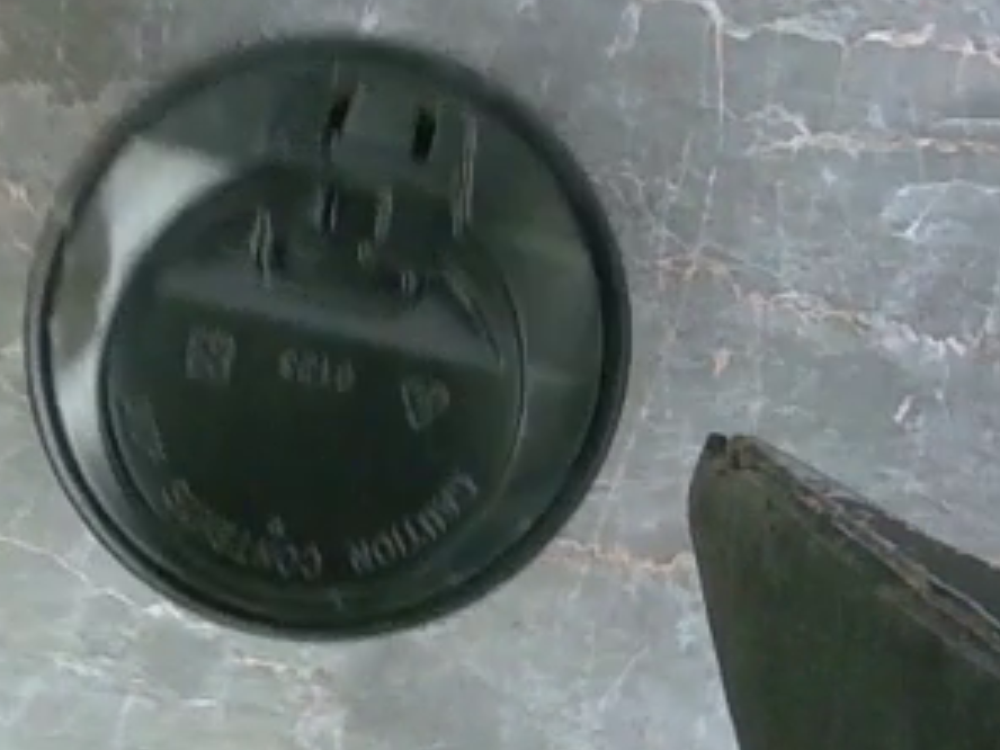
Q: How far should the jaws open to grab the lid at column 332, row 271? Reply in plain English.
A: Side to side, the width of the lid at column 332, row 271 is about 8.5 cm.
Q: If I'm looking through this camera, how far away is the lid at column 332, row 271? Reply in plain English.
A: The depth of the lid at column 332, row 271 is 20.0 cm.
